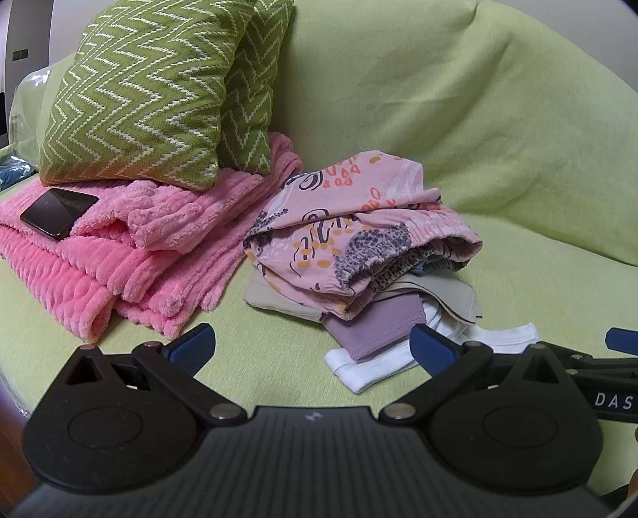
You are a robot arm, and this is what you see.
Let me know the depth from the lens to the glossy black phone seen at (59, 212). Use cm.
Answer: 23.9
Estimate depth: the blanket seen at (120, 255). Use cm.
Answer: 24.3
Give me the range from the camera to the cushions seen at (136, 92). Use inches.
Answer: 8.6
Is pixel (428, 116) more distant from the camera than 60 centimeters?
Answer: no
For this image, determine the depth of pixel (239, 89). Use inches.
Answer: 12.9
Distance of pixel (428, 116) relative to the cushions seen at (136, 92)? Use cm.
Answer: 43.3
